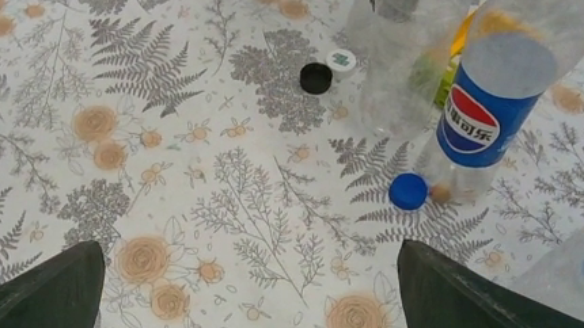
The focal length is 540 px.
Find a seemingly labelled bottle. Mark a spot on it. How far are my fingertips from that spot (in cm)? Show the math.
Where the fingertips would meet: pixel (250, 253), depth ≈ 14.9 cm
Seemingly labelled bottle: pixel (528, 37), depth ≈ 28.8 cm
Ahead = object depth − fingertip depth = 28.8 − 14.9 = 13.9 cm
Right of the fingertips ≈ 15.0 cm
Down from the fingertips ≈ -10.0 cm
Straight-line distance = √(ahead² + right² + down²) = √(13.9² + 15.0² + (-10.0)²) = 22.8 cm
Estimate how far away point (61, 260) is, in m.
0.12
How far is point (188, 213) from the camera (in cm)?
44.3
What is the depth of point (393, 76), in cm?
40.4
